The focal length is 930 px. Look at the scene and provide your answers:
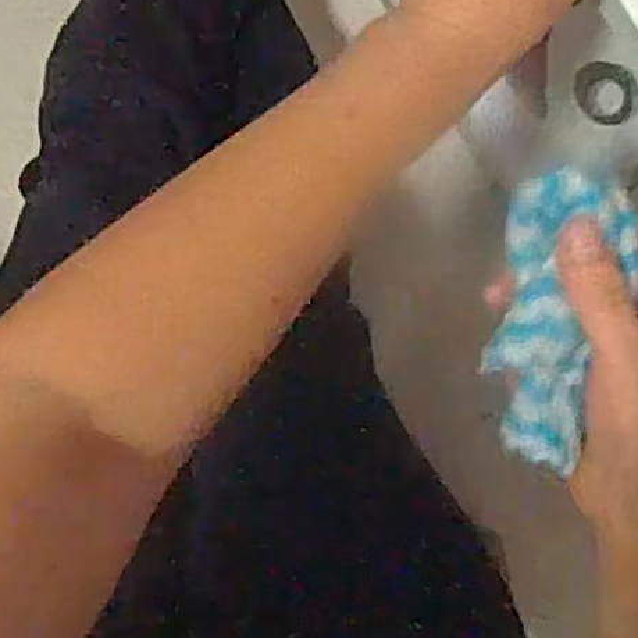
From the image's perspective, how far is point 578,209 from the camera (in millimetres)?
350

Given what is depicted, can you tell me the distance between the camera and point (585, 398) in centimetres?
35.4

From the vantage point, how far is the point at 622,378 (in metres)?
0.34

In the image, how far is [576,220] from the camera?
0.35 meters

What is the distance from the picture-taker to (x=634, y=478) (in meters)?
0.35

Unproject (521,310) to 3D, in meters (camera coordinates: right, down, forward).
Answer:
(0.077, -0.003, 0.353)

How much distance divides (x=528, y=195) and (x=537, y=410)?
0.08 m

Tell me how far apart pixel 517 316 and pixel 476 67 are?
97 millimetres

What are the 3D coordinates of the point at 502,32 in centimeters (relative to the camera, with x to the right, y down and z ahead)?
(7.0, -11.0, 35.0)

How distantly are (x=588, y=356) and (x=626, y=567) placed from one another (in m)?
0.08

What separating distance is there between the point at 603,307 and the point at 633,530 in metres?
0.09

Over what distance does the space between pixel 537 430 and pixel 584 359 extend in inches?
1.32

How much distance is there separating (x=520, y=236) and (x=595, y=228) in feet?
0.10

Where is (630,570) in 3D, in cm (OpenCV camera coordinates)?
(11.8, 9.5, 35.7)

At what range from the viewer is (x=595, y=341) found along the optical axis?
34.5 centimetres

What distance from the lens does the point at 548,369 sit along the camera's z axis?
0.35m

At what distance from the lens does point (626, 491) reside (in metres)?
0.35

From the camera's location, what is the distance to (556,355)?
1.155ft
